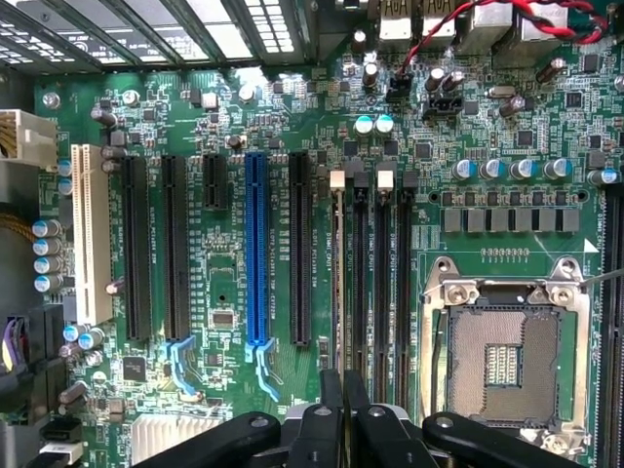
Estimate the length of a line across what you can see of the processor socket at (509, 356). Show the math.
True size ≈ 7.8 cm
Edges: (419, 354), (588, 358)
Size in the image = √((588 − 419)² + (358 − 354)²) = 169 px
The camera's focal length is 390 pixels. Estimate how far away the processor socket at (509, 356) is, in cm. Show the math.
Distance = focal length × true size ÷ size in the image = 390 × 7.8 ÷ 169 = 18.0 cm
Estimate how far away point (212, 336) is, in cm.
19.3
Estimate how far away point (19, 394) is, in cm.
14.6
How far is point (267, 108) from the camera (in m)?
0.185
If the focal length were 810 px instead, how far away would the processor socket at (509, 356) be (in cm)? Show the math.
Distance = focal length × true size ÷ size in the image = 810 × 7.8 ÷ 169 = 37.4 cm
